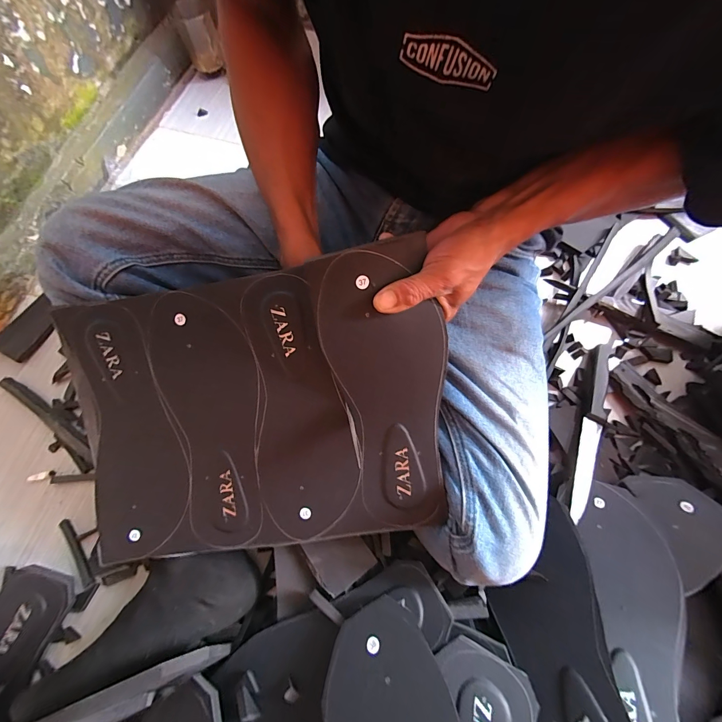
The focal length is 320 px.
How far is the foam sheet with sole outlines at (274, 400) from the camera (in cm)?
28.6
